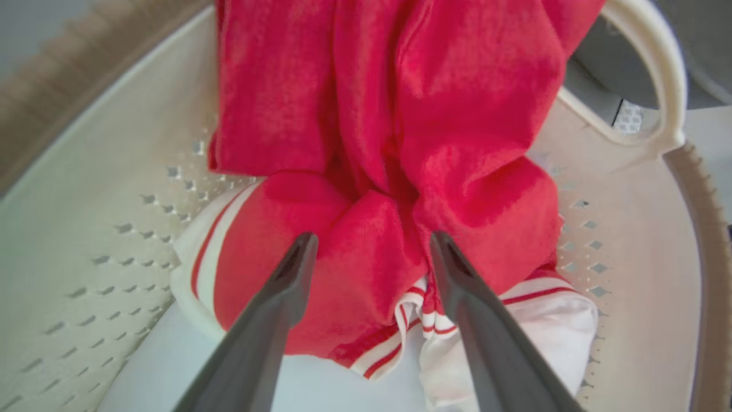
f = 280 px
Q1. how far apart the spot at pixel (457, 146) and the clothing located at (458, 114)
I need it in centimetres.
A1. 1.2

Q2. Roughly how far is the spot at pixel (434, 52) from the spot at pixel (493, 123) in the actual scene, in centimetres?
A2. 3.5

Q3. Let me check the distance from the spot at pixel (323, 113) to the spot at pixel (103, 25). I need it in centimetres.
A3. 6.6

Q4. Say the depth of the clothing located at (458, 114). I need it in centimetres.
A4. 10.4

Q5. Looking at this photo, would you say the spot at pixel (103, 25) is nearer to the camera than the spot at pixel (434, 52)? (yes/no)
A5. Yes.

